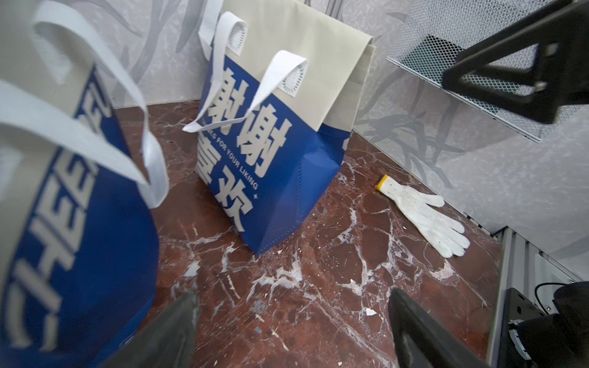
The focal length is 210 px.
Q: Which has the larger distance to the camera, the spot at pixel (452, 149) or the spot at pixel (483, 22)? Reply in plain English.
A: Looks like the spot at pixel (452, 149).
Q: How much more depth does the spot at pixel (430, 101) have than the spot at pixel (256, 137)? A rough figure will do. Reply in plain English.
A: Roughly 347mm.
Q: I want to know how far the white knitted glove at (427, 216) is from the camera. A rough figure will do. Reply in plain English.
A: Looks like 464mm.
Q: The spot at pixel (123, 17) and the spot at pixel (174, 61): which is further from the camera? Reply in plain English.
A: The spot at pixel (174, 61) is farther.
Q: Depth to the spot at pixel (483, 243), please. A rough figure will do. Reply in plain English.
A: Estimated at 470mm.
